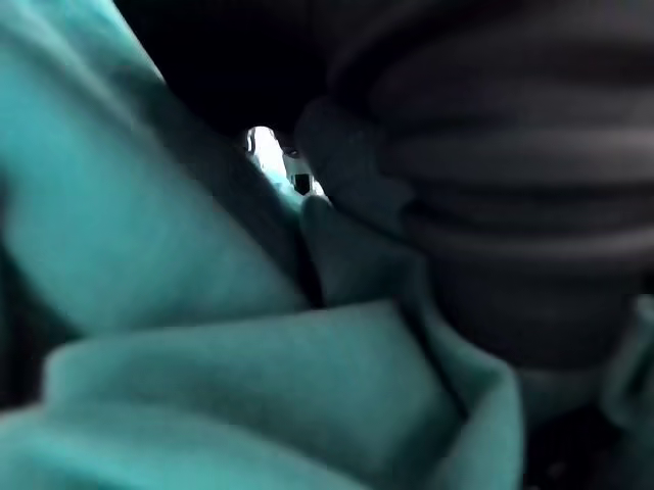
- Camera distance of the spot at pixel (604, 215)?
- That's 2.9 inches.
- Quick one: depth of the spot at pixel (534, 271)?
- Roughly 3.2 inches.
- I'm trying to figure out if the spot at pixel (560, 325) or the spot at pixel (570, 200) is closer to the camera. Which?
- The spot at pixel (570, 200) is nearer the lens.
